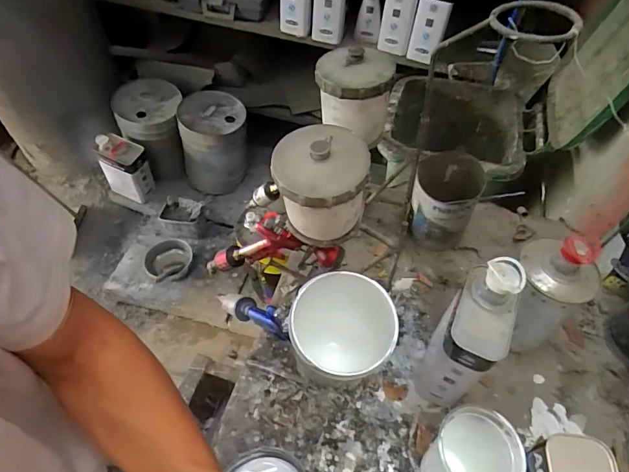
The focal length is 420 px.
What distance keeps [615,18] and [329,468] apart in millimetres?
1166

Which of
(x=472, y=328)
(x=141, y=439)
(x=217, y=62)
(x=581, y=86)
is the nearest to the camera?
(x=141, y=439)

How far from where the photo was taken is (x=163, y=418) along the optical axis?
32.8cm

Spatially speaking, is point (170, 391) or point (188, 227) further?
point (188, 227)

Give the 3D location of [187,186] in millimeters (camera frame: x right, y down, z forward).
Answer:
(-523, -205, 1740)

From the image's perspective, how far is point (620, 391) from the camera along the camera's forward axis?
581 mm

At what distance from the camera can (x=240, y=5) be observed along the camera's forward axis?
4.065 feet

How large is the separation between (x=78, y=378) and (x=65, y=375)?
1.1 centimetres

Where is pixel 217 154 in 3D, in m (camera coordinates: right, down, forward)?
(-0.354, -0.299, 1.548)

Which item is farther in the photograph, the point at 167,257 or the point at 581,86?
the point at 167,257

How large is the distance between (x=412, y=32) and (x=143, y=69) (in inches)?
39.12

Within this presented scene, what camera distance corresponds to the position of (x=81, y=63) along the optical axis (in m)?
1.388

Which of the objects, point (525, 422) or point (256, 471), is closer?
point (256, 471)

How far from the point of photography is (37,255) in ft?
0.942

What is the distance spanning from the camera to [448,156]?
63.6cm

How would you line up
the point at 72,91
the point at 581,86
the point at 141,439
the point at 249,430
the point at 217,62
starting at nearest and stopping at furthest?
the point at 141,439 < the point at 249,430 < the point at 581,86 < the point at 72,91 < the point at 217,62

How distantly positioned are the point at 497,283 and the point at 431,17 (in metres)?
1.010

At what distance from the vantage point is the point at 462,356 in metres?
0.450

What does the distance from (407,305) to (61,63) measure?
1321 mm

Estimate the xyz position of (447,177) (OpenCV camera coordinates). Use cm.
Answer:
(21.8, -9.5, 67.6)

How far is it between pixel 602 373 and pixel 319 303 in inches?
17.46

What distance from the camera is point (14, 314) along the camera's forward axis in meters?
0.265

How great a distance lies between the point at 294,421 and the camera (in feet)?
1.807
